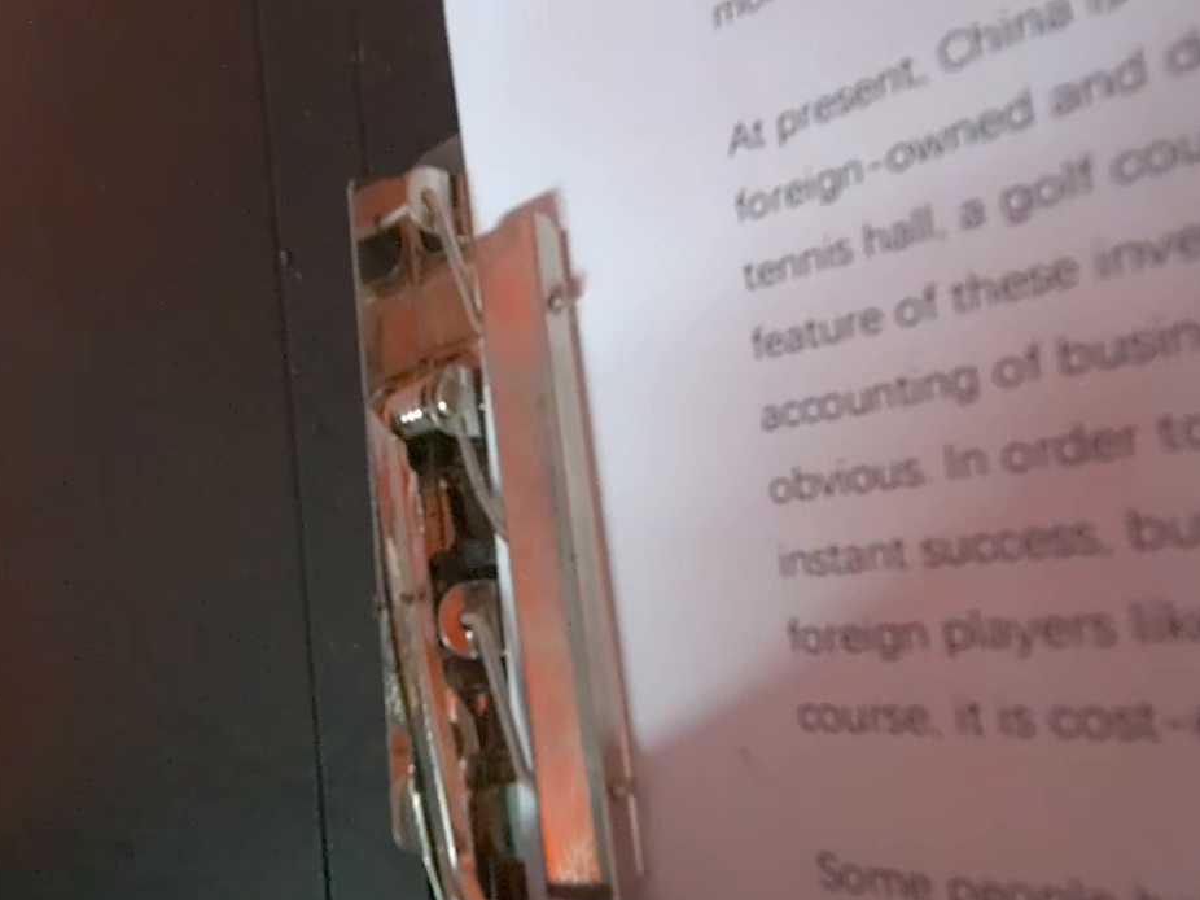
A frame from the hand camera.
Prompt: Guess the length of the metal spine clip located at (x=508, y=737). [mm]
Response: 80 millimeters

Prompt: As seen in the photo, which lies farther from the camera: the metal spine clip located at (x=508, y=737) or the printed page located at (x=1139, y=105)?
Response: The metal spine clip

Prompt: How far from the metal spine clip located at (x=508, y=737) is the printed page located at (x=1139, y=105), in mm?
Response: 82 millimeters

